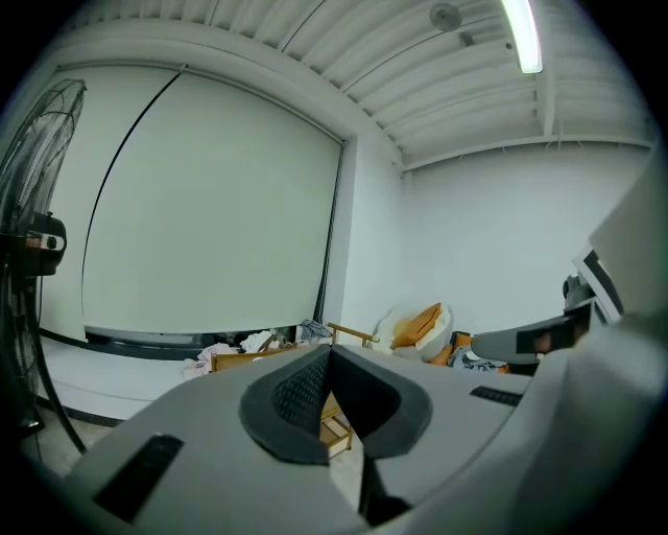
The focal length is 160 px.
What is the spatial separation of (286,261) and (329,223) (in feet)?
1.840

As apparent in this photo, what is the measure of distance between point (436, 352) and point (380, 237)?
1159mm

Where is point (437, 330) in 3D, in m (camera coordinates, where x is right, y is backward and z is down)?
(0.832, -1.027, 0.468)

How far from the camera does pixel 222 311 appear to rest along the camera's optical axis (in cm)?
86.8

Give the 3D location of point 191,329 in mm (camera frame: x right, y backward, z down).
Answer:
(-832, -730, 359)

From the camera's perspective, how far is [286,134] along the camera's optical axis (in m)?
1.061

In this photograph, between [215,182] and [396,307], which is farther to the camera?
[396,307]

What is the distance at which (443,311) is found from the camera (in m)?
1.188

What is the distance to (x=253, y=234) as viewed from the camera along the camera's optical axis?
97.7 cm

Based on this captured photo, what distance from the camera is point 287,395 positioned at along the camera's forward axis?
0.063 metres

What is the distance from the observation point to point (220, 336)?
1.026 m

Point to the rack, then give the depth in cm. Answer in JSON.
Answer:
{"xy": [242, 358], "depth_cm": 58.8}

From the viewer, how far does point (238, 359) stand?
22.43 inches

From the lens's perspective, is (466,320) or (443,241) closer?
(466,320)

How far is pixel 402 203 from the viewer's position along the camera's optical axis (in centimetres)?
192.4

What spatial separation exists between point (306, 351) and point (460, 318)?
193.0 centimetres

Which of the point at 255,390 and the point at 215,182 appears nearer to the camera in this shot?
the point at 255,390

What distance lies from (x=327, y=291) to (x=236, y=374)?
1.322 meters
